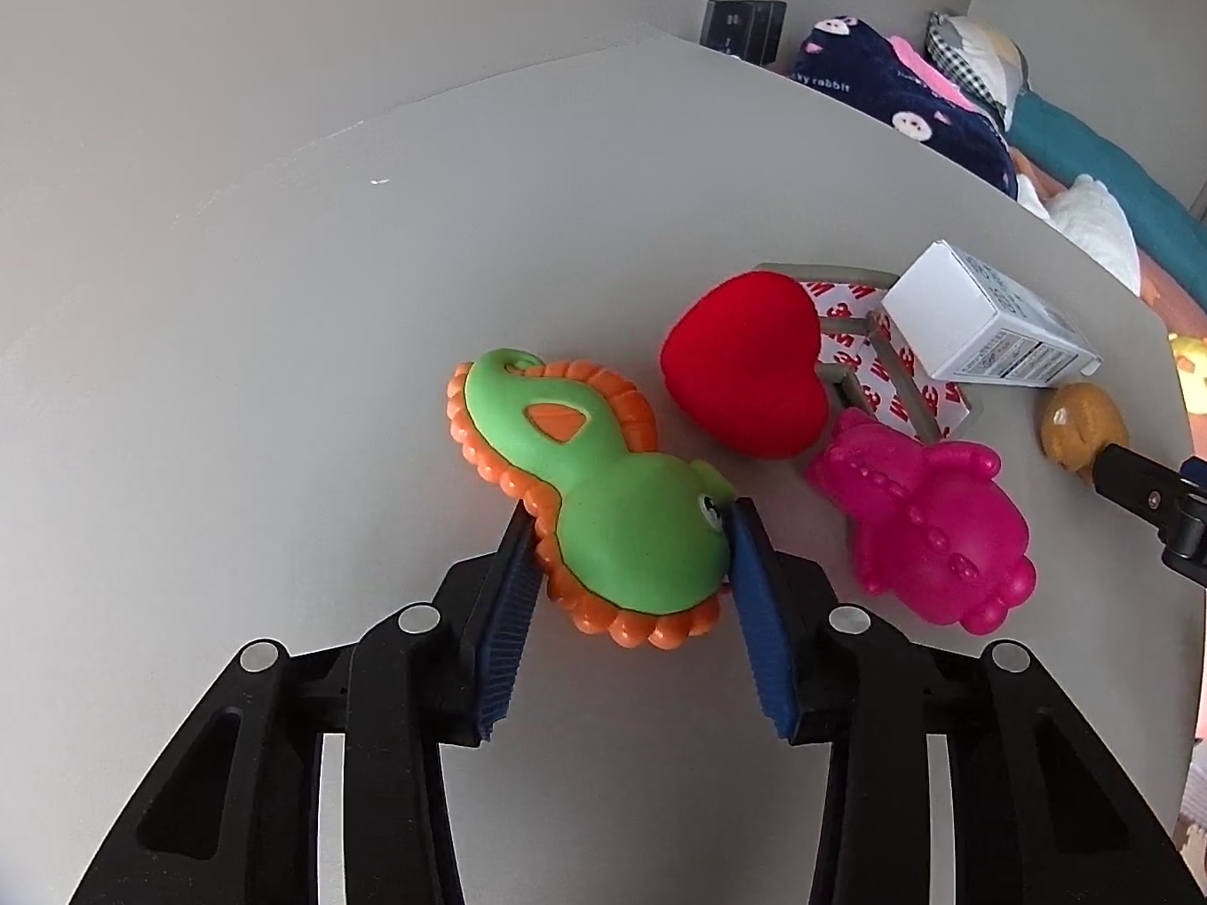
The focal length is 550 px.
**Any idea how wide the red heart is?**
40 mm

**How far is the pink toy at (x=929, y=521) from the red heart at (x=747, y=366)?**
57 mm

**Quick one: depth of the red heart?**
131 mm

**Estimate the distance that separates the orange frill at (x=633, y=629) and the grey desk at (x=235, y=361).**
148 mm

